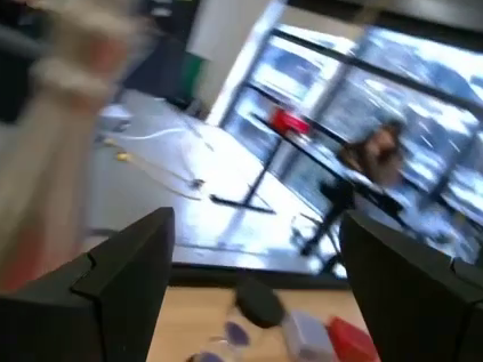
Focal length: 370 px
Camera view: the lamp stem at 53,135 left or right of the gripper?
left
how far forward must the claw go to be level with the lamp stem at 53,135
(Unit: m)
about 0.051 meters
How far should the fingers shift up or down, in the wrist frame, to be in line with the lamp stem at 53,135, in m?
up by 0.013 meters
